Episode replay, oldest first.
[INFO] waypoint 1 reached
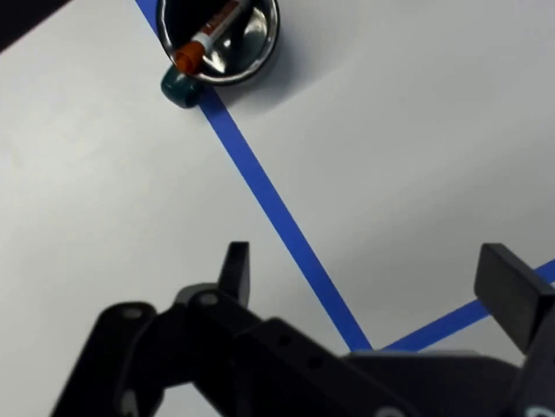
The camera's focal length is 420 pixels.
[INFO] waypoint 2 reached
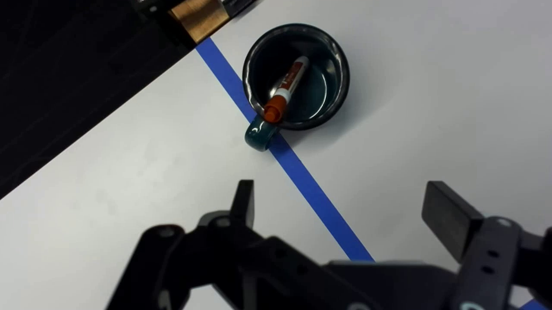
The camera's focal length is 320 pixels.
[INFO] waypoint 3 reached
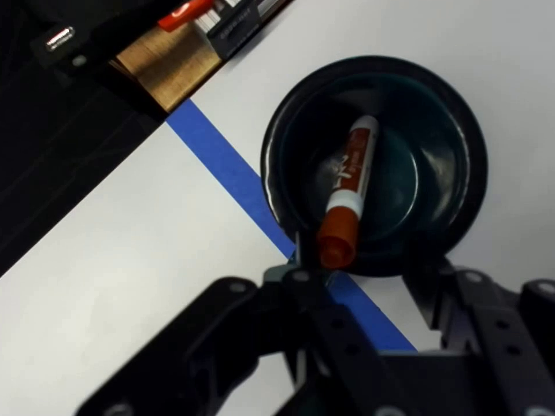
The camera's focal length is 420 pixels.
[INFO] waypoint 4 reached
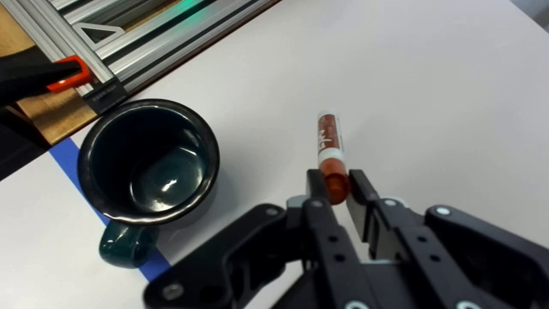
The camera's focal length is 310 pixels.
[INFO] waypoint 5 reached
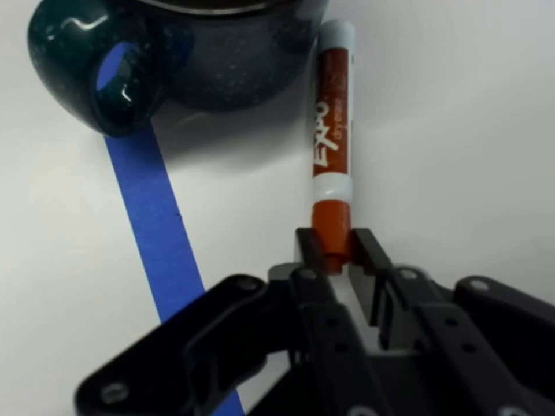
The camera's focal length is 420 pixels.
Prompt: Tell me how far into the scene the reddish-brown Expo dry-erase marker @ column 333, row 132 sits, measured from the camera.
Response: around 18.4 centimeters

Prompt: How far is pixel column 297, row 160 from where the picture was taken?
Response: around 20.9 centimeters

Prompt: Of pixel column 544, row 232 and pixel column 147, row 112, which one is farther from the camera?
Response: pixel column 544, row 232

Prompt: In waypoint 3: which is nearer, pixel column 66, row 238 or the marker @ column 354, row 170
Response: the marker @ column 354, row 170

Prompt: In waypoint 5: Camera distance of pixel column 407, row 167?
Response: around 21.5 centimeters

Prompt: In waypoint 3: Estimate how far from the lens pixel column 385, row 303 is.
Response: around 28.0 centimeters

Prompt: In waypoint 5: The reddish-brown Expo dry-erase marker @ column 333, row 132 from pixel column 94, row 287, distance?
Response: around 12.9 centimeters

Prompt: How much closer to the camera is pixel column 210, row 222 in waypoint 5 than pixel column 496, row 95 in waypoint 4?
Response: 21.9 centimeters

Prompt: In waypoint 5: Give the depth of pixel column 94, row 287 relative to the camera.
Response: around 19.2 centimeters

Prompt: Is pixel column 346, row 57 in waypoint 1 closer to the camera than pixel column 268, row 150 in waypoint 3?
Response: no

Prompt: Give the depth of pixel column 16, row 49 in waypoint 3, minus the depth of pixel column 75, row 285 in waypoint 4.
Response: 84.0 centimeters

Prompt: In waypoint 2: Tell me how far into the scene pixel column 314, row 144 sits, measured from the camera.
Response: around 39.4 centimeters

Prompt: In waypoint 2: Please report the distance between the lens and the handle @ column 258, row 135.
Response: around 32.1 centimeters

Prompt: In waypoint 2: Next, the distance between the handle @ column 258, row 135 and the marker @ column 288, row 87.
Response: around 5.7 centimeters

